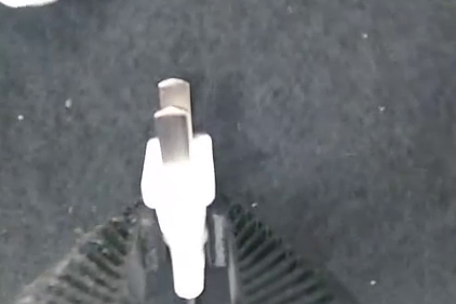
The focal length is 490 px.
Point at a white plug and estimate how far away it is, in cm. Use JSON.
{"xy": [177, 182], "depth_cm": 10.5}
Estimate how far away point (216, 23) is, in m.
0.10
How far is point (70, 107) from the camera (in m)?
0.11
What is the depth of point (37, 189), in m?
0.12
